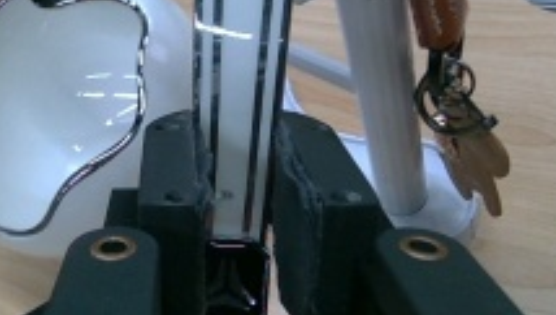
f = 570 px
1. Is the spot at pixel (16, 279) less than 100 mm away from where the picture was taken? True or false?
False.
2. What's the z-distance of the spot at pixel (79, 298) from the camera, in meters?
0.060 m.
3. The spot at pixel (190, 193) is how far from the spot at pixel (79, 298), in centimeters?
2.2 cm.
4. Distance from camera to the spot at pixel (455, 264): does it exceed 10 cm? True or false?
False.
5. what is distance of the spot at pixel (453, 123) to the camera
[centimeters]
19.1 cm.
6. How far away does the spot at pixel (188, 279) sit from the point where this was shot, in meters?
0.078 m.
